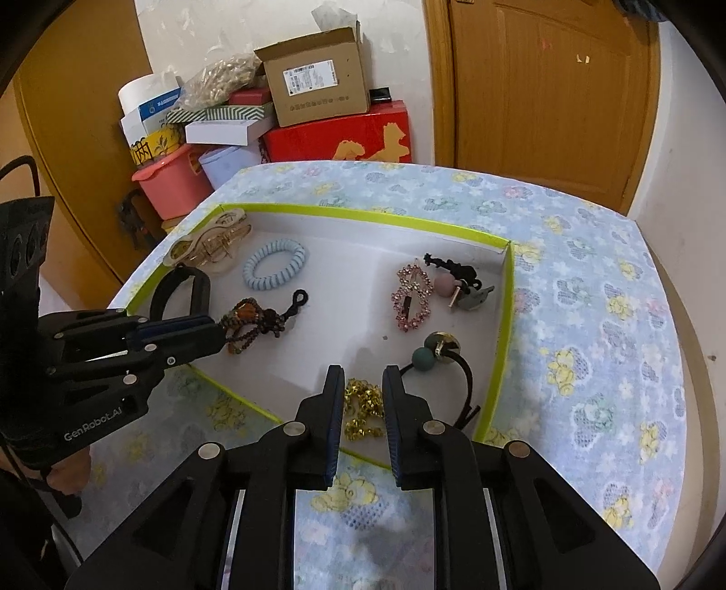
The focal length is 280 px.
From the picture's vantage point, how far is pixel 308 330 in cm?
17.9

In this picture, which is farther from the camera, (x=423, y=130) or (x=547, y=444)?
(x=423, y=130)

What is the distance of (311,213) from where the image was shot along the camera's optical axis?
0.220 metres

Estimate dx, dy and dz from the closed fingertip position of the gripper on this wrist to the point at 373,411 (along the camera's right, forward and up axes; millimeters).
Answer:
(5, 10, -20)

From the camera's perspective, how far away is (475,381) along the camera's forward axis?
0.138 metres

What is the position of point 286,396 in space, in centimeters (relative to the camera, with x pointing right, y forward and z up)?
(-4.3, 15.3, -5.4)

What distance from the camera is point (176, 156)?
575 mm

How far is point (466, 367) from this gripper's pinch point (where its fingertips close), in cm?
5.2

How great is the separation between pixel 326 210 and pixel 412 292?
9.6 centimetres

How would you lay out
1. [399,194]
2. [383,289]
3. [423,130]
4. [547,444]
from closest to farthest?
[547,444] < [383,289] < [399,194] < [423,130]

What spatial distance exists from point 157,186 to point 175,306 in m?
0.700

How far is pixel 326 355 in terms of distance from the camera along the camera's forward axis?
0.166 metres

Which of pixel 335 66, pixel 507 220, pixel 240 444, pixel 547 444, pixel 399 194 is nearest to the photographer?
pixel 547 444

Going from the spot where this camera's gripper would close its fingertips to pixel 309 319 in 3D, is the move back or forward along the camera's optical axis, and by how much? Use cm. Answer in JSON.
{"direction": "forward", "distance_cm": 5.5}

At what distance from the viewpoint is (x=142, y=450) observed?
0.442 feet

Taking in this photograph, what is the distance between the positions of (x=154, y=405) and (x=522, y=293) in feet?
0.924

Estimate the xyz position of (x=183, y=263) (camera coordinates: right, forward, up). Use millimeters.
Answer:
(-149, 198, 34)

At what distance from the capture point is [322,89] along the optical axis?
1.772 ft

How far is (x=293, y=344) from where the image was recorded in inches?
6.85

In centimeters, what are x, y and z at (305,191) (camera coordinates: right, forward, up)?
(-6.5, 30.4, 13.2)

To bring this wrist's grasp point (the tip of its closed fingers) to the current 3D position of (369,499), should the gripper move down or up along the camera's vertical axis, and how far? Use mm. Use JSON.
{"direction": "down", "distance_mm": 59}

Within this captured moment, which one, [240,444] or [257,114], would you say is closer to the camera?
[240,444]

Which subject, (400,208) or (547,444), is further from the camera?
(400,208)

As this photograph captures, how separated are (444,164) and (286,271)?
2.720 ft

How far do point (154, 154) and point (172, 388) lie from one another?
781 mm

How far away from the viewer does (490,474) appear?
62 millimetres

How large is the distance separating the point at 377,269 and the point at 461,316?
70mm
